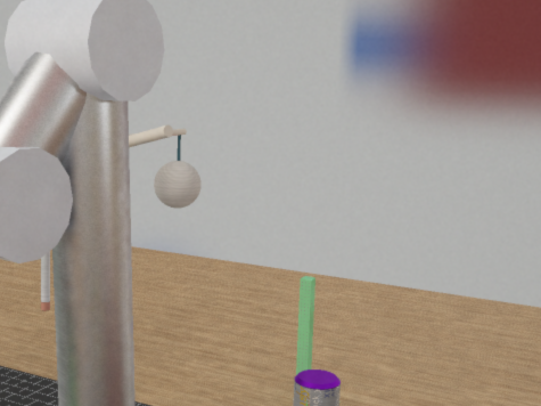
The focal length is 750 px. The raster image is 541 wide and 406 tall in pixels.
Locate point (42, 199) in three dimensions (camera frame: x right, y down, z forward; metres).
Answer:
(-0.136, -0.002, 0.440)

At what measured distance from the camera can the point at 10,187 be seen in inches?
16.49

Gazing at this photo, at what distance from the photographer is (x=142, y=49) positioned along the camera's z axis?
0.462 meters

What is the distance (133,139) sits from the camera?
2.362 feet

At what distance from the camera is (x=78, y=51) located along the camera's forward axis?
42.8 centimetres

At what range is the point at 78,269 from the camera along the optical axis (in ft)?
1.547

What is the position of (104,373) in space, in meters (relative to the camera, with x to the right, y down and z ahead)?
(-0.109, 0.112, 0.488)

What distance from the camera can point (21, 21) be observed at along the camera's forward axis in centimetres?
45.4

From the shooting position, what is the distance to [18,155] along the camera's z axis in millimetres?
421

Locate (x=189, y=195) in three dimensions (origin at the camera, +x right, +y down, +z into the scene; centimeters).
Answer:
(-9.5, -0.9, 87.3)

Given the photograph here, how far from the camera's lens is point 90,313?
0.477 meters

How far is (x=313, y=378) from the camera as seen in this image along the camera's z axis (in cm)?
86.9
